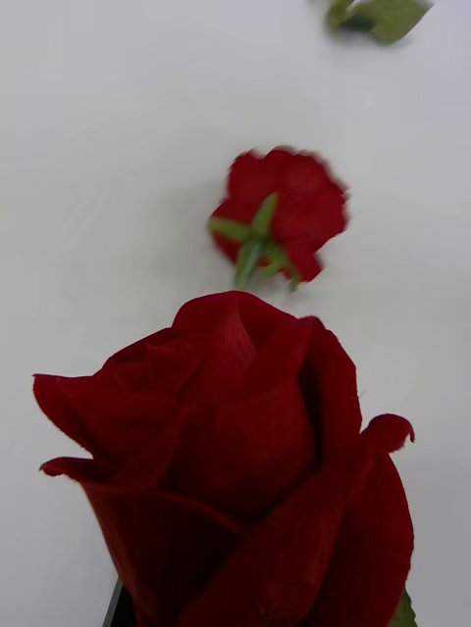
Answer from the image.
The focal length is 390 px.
Compute the depth of the spot at (443, 283) in camera coordinates. (in cm) Leave out the unit.
36.9

Need the closer of the spot at (96, 573) and the spot at (397, 265) to the camera.
spot at (96, 573)

Distance of the spot at (27, 211) from the lens? (in cm) Leave out the unit.
23.8

How far does the spot at (111, 597) lie from the point of view of this shot? (in cm) Leave out the unit.
23.4

How far away from the viewer does the spot at (37, 124) sit? (in cm) Leave out the unit.
24.5

Say whether the spot at (39, 165) is located less than 40 cm from the camera that shot this. Answer yes or no.
Yes.

